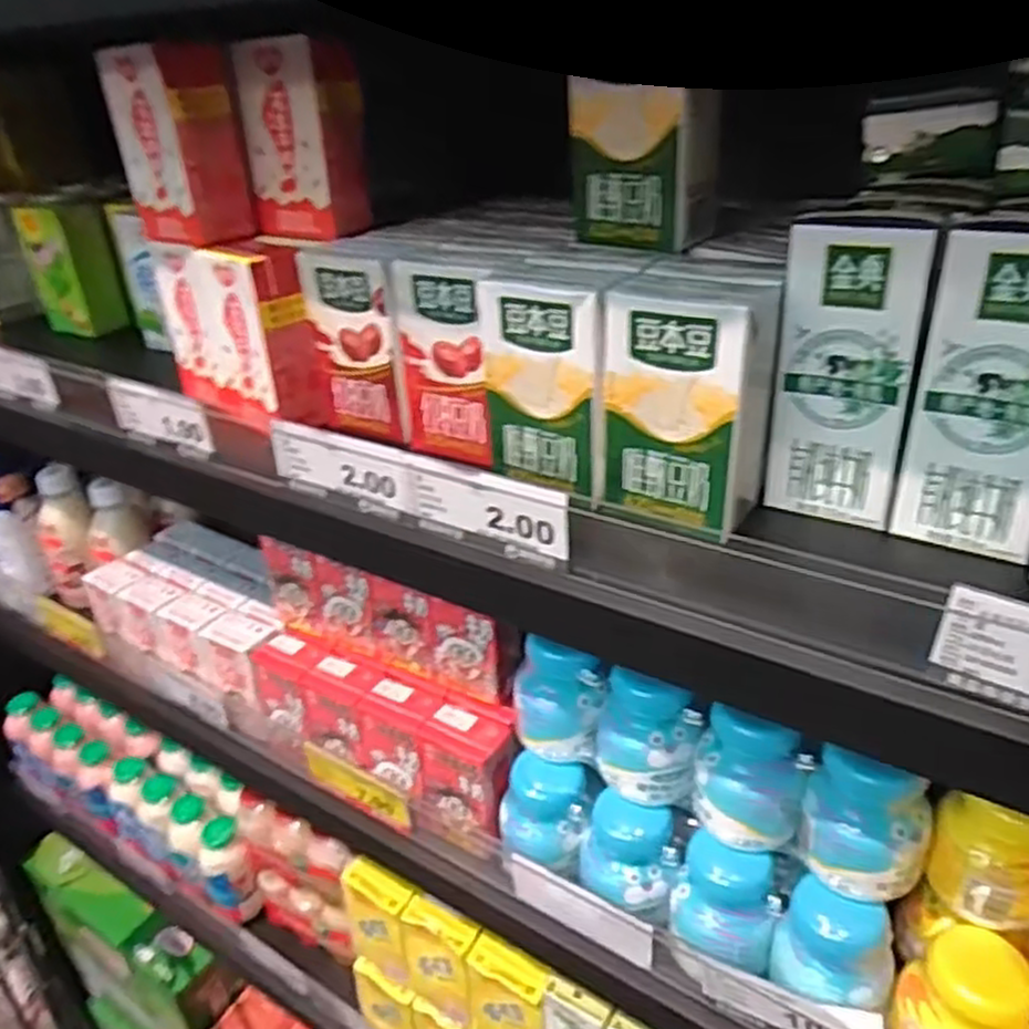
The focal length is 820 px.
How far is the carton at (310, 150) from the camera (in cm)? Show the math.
Edges: (290, 35), (322, 240)
Actual span ≈ 12.4 cm
Span in pixels = √((322 - 290)² + (240 - 35)²) = 207 px
Depth = focal length × actual span / span in pixels = 820 × 12.4 / 207 = 49.1 cm
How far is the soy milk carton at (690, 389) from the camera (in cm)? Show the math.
Edges: (694, 278), (677, 531)
Actual span ≈ 11.4 cm
Span in pixels = √((694 - 677)² + (531 - 278)²) = 254 px
Depth = focal length × actual span / span in pixels = 820 × 11.4 / 254 = 36.8 cm
